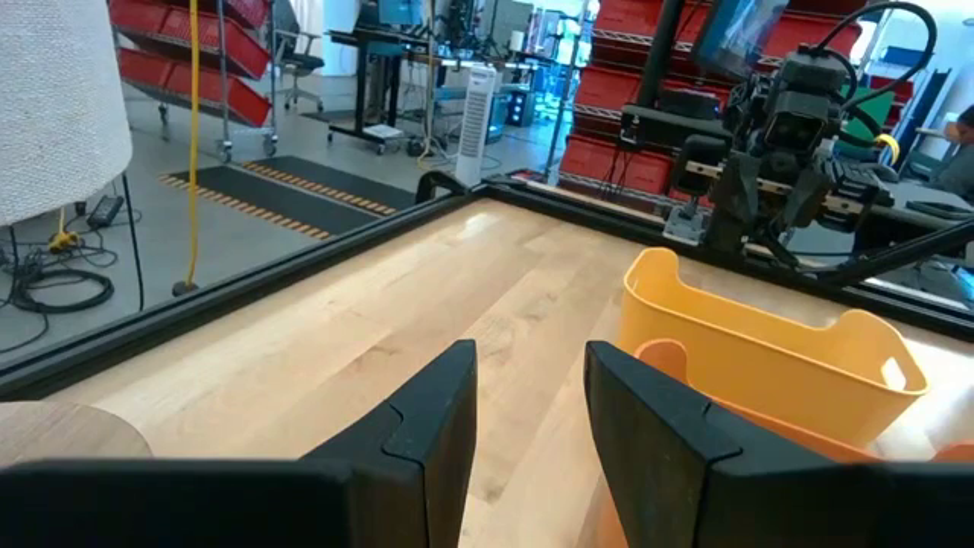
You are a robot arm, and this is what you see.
Question: Move the jaws to point at the yellow tray at pixel (789, 370): how far each way in cm? Reply in plain English.
Answer: Centering the claw on the yellow tray at pixel (789, 370) means moving it 18.3 cm right and 11.0 cm down.

Question: What is the forward (approach-axis) distance from the jaw tips to the yellow tray at pixel (789, 370) in cm? Reply in plain English.
Answer: Looking down the gripper's axis, the fingertips are behind the yellow tray at pixel (789, 370) by 18.4 cm.

